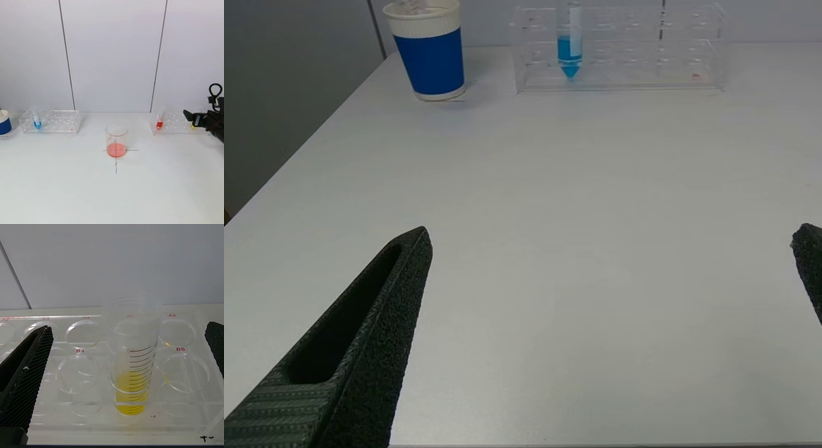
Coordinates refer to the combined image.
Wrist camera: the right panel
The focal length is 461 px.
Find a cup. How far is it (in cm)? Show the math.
Pixel: (431, 46)
Endpoints: (397, 52), (461, 47)
Apparent span = √((461 - 397)² + (52 - 47)²) = 64 px
True span ≈ 6.7 cm
Distance = focal length × true span / apparent span = 461 × 6.7 / 64 = 48.3 cm
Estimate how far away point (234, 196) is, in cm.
93.3
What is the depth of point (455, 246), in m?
0.33
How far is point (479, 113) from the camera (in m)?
0.49
